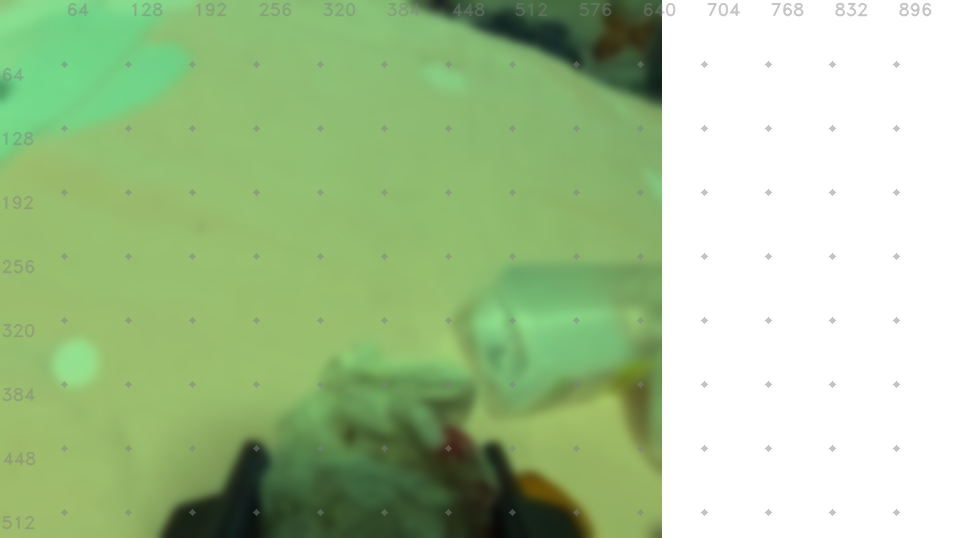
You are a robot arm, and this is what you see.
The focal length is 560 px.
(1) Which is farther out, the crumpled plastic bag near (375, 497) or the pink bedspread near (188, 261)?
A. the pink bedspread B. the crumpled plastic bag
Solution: A
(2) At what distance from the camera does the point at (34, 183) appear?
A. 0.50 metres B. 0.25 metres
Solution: B
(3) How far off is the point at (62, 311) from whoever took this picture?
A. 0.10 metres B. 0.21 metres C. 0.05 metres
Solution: B
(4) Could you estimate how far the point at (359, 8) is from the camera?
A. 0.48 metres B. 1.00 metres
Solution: A
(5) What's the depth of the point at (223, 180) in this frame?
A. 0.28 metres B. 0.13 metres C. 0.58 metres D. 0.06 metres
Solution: A
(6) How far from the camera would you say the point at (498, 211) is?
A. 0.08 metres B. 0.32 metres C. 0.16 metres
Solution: B
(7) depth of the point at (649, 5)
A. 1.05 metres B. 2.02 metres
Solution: A
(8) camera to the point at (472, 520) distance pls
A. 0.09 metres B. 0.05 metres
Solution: A
